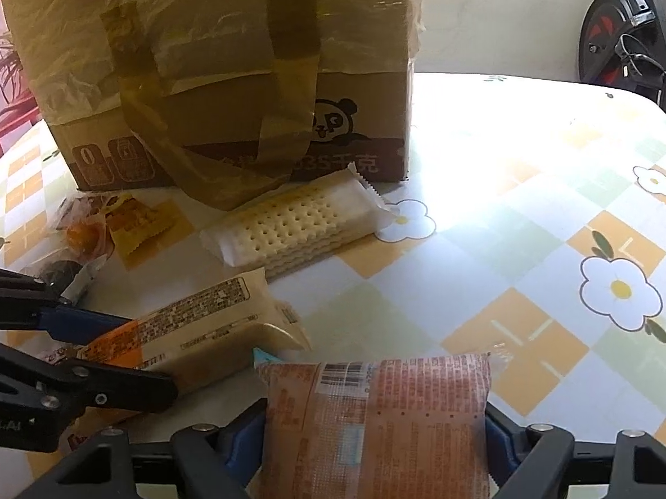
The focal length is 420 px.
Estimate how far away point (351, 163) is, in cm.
26.9
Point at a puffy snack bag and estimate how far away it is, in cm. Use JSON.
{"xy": [379, 427], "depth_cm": 12.6}
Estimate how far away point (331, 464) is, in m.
0.122
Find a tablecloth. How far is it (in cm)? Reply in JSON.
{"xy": [571, 270], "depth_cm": 24.9}
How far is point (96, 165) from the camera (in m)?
0.280
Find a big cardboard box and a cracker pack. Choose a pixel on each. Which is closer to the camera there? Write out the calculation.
Big cardboard box: at (216, 45), depth ≈ 19.5 cm
Cracker pack: at (295, 225), depth ≈ 24.5 cm
Comparison: 19.5 < 24.5
Closer to the camera: big cardboard box
